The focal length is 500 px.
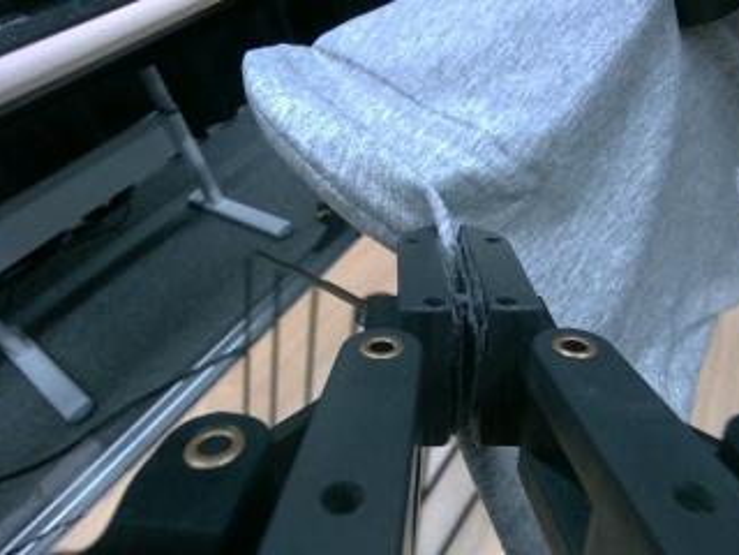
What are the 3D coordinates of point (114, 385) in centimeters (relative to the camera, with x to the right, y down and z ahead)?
(-68.2, 28.9, 140.5)

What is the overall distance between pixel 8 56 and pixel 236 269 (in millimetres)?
766

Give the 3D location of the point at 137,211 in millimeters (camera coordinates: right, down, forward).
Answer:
(-883, -252, 1997)

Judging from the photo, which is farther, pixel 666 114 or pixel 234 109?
pixel 234 109

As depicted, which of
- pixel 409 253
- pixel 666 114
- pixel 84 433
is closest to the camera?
pixel 409 253

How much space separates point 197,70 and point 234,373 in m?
1.93

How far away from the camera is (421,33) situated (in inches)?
7.36

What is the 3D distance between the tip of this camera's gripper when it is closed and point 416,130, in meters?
0.07

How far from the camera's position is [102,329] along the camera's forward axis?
1.57 meters

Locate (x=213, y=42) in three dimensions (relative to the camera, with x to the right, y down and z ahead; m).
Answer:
(-0.631, -0.956, 2.098)

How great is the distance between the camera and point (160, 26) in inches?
42.81

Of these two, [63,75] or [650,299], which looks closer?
[650,299]

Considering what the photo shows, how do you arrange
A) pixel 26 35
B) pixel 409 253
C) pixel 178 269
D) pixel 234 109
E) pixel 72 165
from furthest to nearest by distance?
pixel 234 109 > pixel 178 269 > pixel 72 165 > pixel 26 35 > pixel 409 253

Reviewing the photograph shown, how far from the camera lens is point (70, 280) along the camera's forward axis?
1774 millimetres

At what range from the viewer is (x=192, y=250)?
1.76 m

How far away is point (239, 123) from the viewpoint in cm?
239.8

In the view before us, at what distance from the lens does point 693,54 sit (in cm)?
17.6

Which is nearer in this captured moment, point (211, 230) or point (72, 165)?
point (72, 165)

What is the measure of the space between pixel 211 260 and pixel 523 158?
1642mm

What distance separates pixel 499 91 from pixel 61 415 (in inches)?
59.85

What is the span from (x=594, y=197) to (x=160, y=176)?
2.22m

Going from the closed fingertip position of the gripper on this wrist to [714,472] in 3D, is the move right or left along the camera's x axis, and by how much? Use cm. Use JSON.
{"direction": "right", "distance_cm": 1.7}

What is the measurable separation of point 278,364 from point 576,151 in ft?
1.25

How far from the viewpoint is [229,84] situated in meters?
2.23

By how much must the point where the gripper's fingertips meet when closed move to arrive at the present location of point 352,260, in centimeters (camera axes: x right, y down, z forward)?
(-3.8, -2.2, 47.0)

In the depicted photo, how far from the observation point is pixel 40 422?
1370mm

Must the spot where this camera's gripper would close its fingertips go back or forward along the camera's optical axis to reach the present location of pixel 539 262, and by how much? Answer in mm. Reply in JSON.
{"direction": "forward", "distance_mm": 60}
